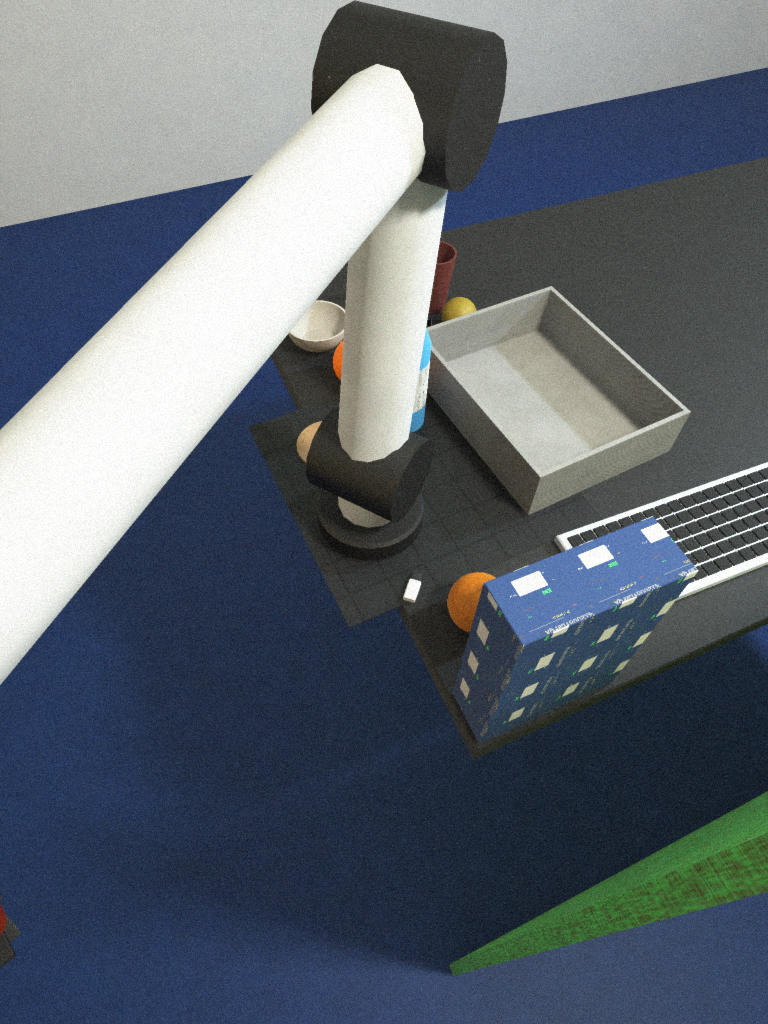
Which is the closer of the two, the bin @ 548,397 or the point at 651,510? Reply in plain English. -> Measured from the camera, the closer of the bin @ 548,397 and the point at 651,510 is the point at 651,510.
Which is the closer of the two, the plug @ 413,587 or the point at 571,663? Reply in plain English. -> Measured from the camera, the closer of the plug @ 413,587 and the point at 571,663 is the point at 571,663.
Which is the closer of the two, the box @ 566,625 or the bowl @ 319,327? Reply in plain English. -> Measured from the camera, the closer of the box @ 566,625 and the bowl @ 319,327 is the box.
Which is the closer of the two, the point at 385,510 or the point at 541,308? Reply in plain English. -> Measured from the camera, the closer of the point at 385,510 and the point at 541,308 is the point at 385,510.
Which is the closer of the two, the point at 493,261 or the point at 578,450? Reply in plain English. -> Measured from the camera, the closer of the point at 493,261 and the point at 578,450 is the point at 578,450.
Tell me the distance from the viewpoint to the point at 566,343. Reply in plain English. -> The point at 566,343 appears at a camera distance of 1.052 m.
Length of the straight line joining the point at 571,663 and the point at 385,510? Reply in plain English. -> The straight-line distance between the point at 571,663 and the point at 385,510 is 0.256 m.
